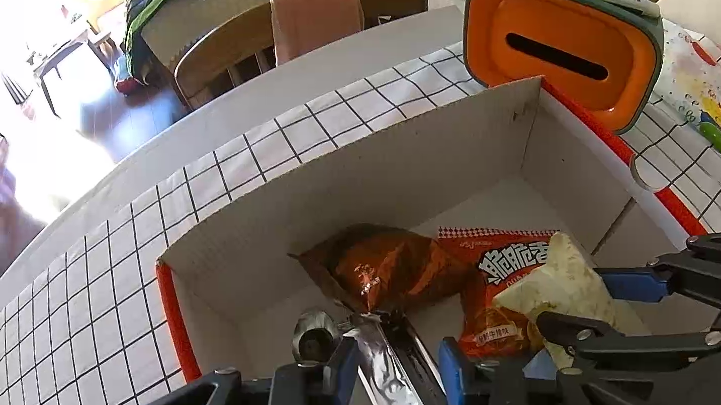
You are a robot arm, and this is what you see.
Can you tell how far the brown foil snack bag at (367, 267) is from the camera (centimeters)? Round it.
20 centimeters
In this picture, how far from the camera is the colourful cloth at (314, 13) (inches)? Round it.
21 inches
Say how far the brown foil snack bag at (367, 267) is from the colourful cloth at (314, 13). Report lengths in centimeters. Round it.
54 centimeters
